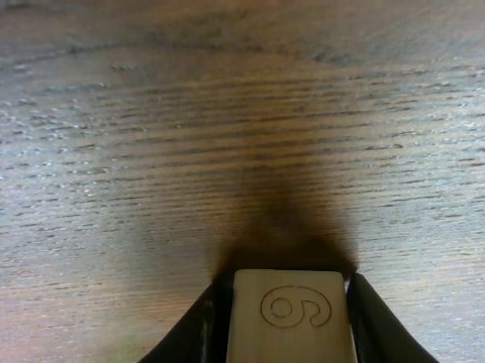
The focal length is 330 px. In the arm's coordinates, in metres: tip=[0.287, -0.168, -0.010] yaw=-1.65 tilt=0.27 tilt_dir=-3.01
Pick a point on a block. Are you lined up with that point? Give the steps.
Block: at (288, 316)
Where the gripper would land: (274, 287)
Offset right in the picture ≈ 0.003 m
Offset up in the picture ≈ 0.013 m (measured parallel to the ground, though from here the point appears below the landing spot)
Picture right, in the arm's axes = (cos(yaw), sin(yaw)) = (cos(-1.65), sin(-1.65)) = (-0.079, -0.997)
Picture up, in the arm's axes = (-sin(yaw), cos(yaw)) = (0.997, -0.079)
Move = offset right × picture right + offset up × picture up = 0.003 × (-0.079, -0.997) + 0.013 × (0.997, -0.079) = (0.013, -0.004) m
Goal = tip + move = (0.287, -0.168) + (0.013, -0.004) = (0.300, -0.172) m
Length of the move = √(0.013² + (-0.004)²) = 0.014 m
Lined up (within 0.02 m)? 0.014 < 0.02, so yes
